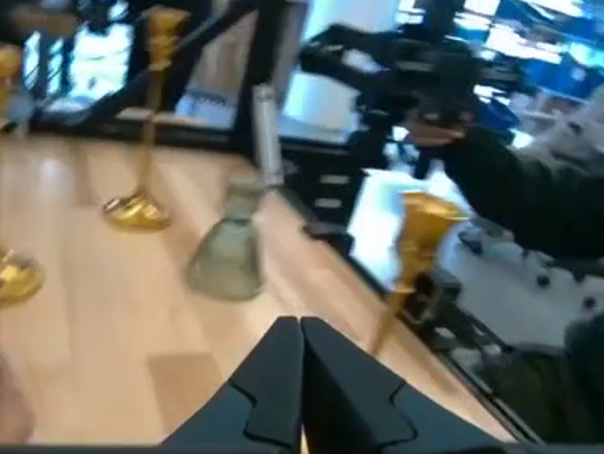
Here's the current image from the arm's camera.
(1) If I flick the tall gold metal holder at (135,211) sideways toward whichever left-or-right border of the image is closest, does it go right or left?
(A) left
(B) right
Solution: (A)
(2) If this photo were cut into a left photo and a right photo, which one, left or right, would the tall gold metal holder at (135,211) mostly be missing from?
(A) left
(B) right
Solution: (B)
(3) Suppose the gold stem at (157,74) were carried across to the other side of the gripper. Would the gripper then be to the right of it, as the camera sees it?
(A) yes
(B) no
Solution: (B)
